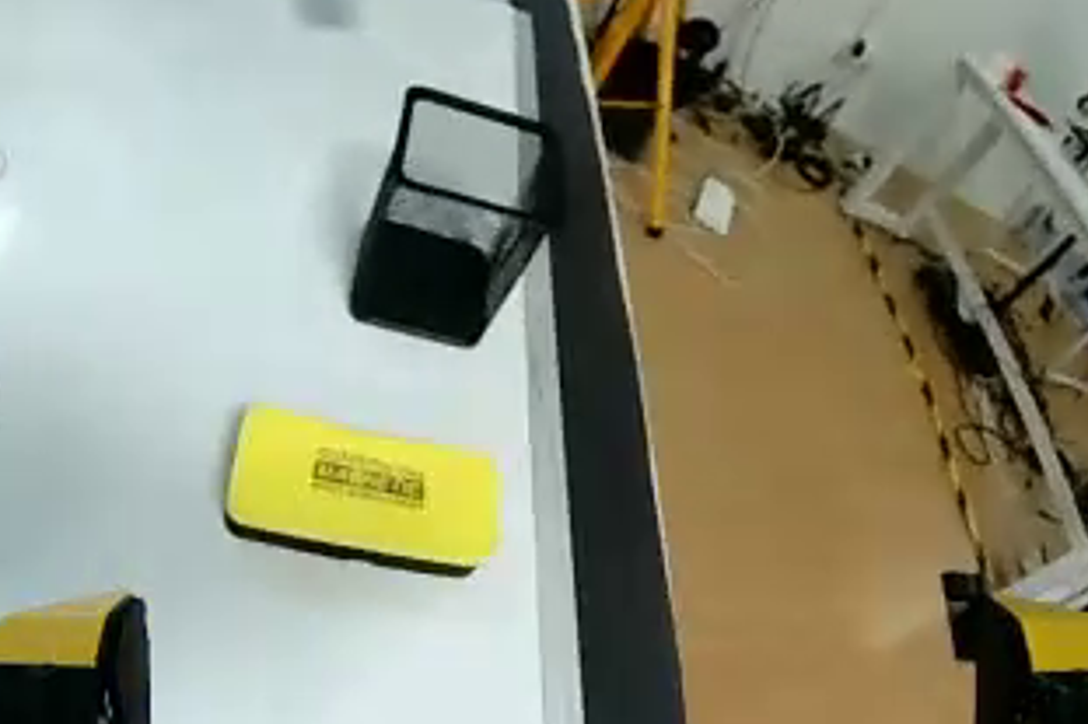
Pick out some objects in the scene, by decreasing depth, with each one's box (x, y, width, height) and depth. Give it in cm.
- black mesh pen holder: [350, 87, 213, 259]; 29.9 cm
- yellow whiteboard eraser: [224, 406, 276, 168]; 26.5 cm

